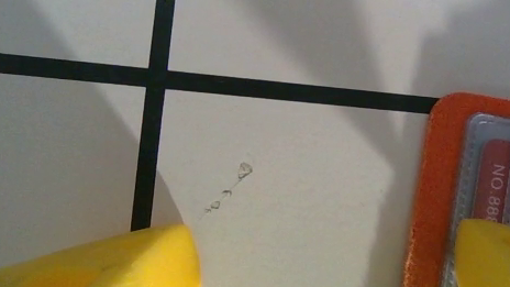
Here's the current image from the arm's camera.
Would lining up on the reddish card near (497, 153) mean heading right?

yes

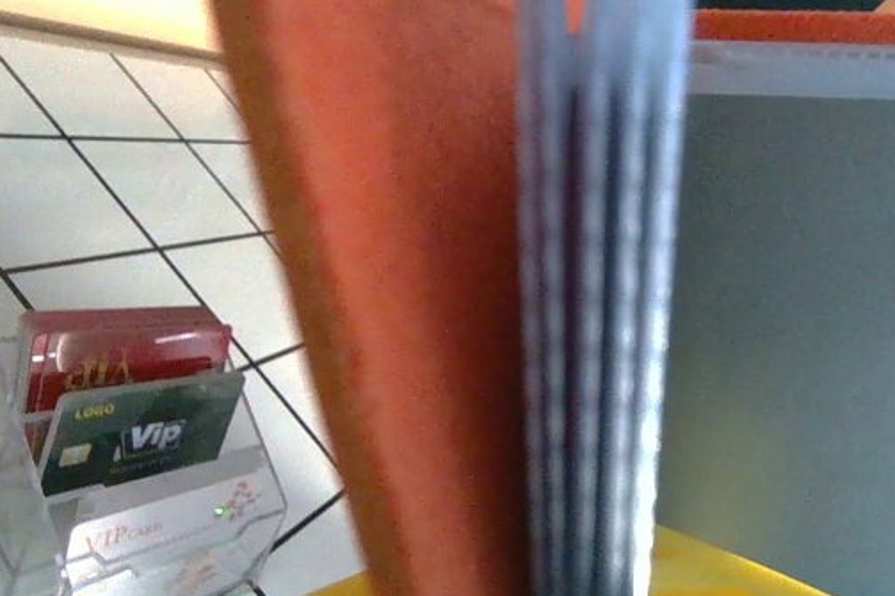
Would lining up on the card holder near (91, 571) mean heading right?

no

